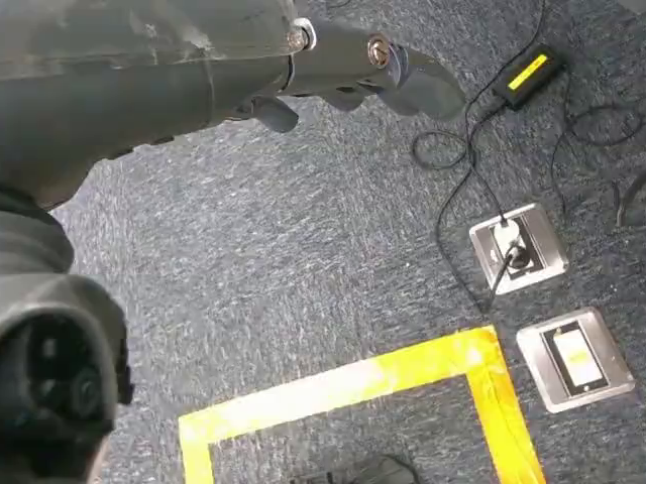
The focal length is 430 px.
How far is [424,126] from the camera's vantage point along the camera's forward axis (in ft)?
2.41

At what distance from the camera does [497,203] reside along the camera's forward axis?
2.128 feet

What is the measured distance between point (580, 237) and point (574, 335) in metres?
0.14

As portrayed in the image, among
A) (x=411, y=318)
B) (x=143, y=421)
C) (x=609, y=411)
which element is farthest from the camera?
(x=143, y=421)

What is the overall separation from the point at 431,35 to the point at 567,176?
0.36 metres

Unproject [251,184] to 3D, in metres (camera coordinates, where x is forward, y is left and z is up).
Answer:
(0.869, 0.138, 0.114)

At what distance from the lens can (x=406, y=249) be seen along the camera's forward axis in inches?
27.35

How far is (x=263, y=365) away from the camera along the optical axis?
0.76 metres

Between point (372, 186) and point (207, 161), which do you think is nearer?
point (372, 186)

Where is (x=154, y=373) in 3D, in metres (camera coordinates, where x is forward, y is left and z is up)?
(0.857, 0.321, -0.254)

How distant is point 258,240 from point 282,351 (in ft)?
0.69

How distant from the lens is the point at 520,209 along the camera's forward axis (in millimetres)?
631

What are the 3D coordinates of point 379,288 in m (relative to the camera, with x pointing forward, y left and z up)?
(0.699, -0.092, -0.076)

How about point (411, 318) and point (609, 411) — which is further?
point (411, 318)

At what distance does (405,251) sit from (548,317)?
0.23 metres

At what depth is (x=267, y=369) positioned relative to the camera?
75.3cm

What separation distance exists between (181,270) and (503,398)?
25.10 inches

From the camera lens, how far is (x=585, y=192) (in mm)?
596

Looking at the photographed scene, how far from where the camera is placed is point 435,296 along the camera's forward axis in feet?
2.15

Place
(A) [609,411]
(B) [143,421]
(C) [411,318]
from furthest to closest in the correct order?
(B) [143,421] > (C) [411,318] > (A) [609,411]

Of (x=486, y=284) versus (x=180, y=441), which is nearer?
(x=486, y=284)

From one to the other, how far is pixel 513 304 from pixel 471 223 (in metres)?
0.14

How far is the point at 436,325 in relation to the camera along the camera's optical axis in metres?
0.64
